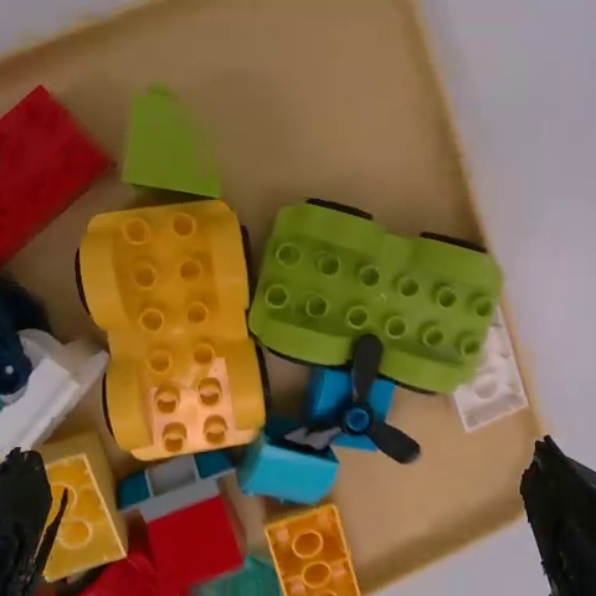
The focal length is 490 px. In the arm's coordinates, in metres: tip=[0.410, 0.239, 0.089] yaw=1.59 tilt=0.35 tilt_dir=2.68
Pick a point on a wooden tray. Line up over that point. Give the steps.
Wooden tray: pixel (307, 75)
Where the gripper would land: (242, 361)
Error right in the image ~ 0.029 m
Error up in the image ~ 0.109 m
Image right, in the arm's axes = (cos(yaw), sin(yaw)) = (cos(1.59), sin(1.59)) = (-0.019, 1.000)
Image up, in the arm's axes = (-sin(yaw), cos(yaw)) = (-1.000, -0.019)
Move = error right * image right + error up * image up = 0.029 * (-0.019, 1.000) + 0.109 * (-1.000, -0.019) = (-0.110, 0.027) m
New position = tip + move = (0.410, 0.239) + (-0.110, 0.027) = (0.300, 0.266) m
Distance to move = sqrt((-0.110)**2 + 0.027**2) = 0.113 m
Lined up to begin with (within 0.02 m)? 0.113 >= 0.02, so no
